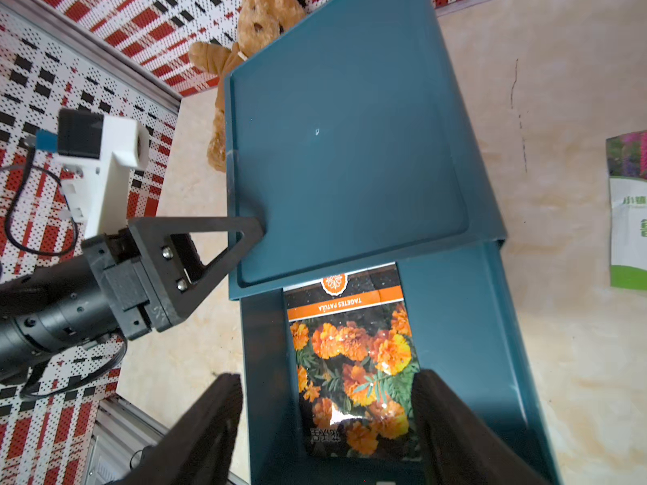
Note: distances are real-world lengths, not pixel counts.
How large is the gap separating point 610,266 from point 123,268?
423 mm

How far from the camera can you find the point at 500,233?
0.13 meters

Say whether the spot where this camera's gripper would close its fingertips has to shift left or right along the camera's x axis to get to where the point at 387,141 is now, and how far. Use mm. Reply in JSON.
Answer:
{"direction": "right", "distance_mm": 41}

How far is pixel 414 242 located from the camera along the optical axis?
0.15m

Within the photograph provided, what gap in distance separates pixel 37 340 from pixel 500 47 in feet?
1.83

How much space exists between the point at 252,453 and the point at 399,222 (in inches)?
7.43

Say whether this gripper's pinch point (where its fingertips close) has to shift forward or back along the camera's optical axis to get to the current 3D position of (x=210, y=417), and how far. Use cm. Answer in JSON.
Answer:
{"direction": "back", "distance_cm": 2.1}

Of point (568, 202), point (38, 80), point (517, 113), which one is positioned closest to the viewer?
point (568, 202)

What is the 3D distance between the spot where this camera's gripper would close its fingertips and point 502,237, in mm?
107

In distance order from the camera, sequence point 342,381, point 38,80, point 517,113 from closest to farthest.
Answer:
point 342,381 → point 517,113 → point 38,80

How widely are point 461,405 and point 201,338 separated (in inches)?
21.96

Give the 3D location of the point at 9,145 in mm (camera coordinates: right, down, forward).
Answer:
(-602, -173, 513)

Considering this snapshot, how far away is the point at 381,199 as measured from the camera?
0.17m

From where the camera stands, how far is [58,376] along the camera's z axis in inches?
23.22

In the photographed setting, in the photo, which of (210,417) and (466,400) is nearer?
(210,417)

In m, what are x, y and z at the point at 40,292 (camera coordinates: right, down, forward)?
(-0.184, 0.030, 0.176)

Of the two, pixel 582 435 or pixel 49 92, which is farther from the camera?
pixel 49 92

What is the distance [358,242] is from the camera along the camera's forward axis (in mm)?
172

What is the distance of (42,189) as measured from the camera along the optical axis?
1.824ft

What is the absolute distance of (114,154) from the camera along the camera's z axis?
0.19m

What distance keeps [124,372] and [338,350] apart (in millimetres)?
655

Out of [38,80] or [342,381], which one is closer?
[342,381]

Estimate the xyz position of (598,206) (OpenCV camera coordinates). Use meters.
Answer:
(0.288, -0.035, 0.286)

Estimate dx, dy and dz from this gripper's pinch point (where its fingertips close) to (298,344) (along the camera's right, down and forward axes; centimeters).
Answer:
(-2.4, 4.2, 16.7)

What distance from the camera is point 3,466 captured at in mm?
530

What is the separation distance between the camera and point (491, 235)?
0.437ft

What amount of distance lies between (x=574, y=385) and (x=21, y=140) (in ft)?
3.07
